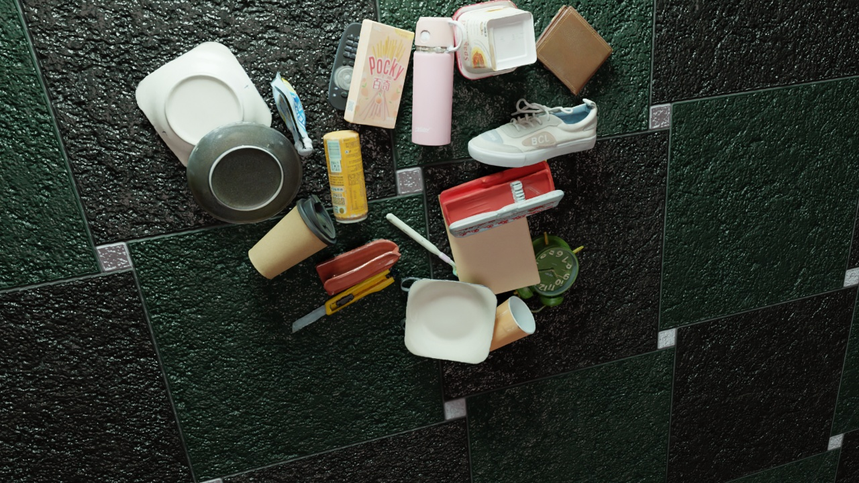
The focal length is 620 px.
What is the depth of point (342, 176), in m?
0.989
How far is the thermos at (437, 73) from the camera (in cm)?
99.5
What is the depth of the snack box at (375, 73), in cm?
98.0
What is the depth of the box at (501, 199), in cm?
105.3
